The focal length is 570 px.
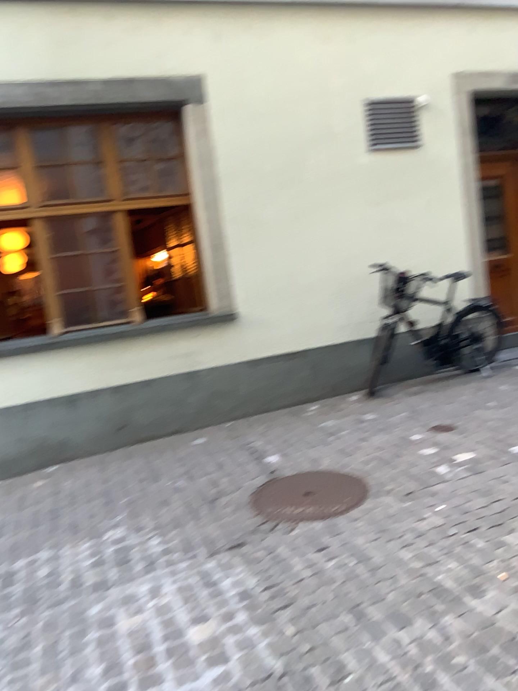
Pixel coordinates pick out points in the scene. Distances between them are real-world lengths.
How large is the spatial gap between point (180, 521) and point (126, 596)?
784mm

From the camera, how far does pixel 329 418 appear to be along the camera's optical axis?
4.99 metres

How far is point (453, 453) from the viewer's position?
3748 millimetres

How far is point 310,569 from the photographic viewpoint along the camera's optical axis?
8.49 ft

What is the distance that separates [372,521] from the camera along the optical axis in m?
2.98

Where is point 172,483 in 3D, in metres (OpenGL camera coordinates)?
(-0.59, -1.01, -4.00)

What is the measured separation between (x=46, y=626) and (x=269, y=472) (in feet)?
5.87

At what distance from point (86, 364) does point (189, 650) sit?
3.15 metres

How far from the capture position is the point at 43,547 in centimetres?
331

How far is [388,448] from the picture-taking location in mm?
4047

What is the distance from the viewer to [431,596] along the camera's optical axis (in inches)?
86.9

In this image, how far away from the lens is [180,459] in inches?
177

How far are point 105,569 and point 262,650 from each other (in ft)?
3.81

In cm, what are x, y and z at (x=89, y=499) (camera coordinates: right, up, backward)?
(-115, -110, -392)

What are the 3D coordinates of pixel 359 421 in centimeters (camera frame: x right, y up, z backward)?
(84, -69, -477)

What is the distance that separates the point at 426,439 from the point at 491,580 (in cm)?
188

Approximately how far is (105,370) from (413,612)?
3491mm

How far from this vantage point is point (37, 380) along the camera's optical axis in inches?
188
